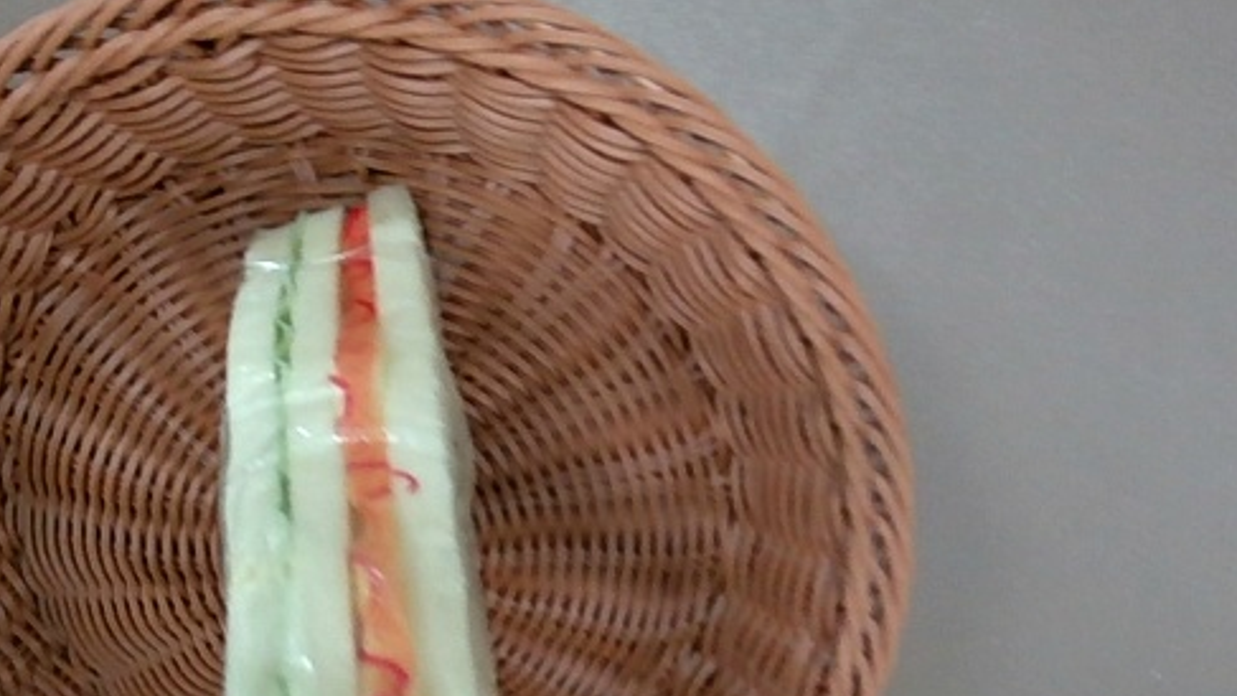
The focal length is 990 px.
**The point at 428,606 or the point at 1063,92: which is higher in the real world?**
point at 428,606

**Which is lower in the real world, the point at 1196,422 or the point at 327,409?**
point at 1196,422

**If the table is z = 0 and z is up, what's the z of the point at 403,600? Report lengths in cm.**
10.6

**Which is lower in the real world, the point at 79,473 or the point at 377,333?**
point at 79,473

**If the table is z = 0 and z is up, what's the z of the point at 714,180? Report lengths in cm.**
5.6

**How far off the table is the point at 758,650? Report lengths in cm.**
3.0

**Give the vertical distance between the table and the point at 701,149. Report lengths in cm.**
5.2

